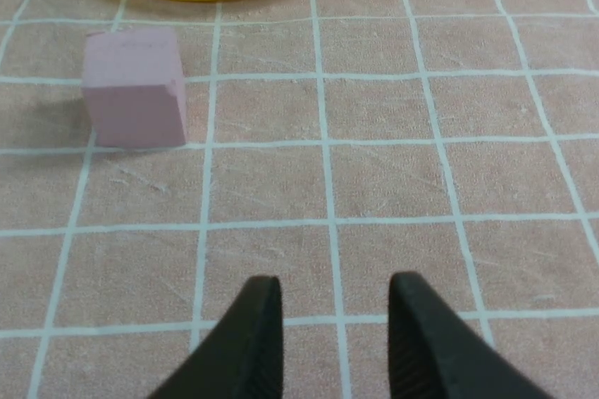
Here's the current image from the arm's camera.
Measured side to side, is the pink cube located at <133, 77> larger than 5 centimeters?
No
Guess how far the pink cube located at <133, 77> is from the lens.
24.1 centimeters
